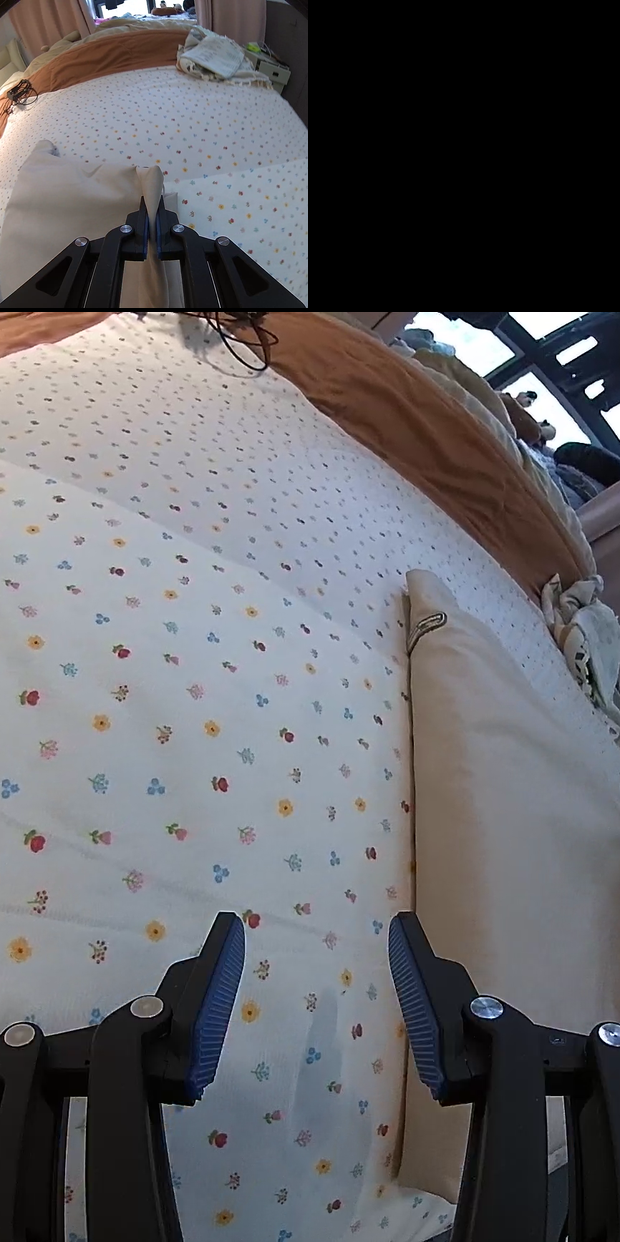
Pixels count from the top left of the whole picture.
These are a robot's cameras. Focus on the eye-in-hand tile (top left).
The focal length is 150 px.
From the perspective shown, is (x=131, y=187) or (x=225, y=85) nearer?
(x=131, y=187)

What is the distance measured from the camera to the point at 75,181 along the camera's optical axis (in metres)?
0.183

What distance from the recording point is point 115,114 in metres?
0.345

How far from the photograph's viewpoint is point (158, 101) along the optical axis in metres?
0.353

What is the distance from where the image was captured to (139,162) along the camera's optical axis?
24.6cm

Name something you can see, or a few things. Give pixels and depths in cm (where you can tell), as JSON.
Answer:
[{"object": "orange-brown blanket", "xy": [106, 56], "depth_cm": 52.8}, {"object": "beige garment", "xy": [70, 196], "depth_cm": 16.7}, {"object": "bedside cabinet", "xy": [272, 71]}]

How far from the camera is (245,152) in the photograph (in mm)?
230

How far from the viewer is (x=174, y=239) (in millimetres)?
68

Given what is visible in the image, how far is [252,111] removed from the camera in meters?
0.293

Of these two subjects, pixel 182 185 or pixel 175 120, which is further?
pixel 175 120

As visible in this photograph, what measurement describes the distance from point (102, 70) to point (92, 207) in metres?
0.616

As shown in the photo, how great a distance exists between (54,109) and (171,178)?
1.631 feet

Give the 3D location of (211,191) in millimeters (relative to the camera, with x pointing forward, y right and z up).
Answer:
(196, 85, -54)

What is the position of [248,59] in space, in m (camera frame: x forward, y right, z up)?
(0.513, 0.484, 0.498)

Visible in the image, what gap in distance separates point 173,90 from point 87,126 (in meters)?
0.248

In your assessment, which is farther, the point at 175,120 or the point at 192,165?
the point at 175,120

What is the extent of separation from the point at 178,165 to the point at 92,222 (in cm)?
15.4

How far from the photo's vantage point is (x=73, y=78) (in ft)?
1.782
